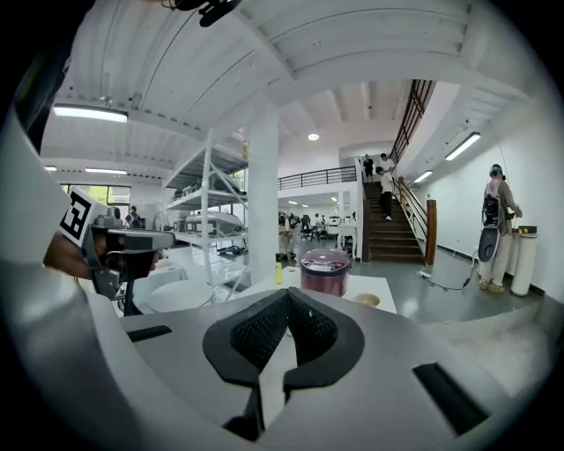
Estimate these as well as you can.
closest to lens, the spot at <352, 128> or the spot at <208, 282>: spot at <208, 282>
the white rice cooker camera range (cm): Not in this picture
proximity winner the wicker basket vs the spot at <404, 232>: Wicker basket not found
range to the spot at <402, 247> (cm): 240
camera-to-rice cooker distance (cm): 53
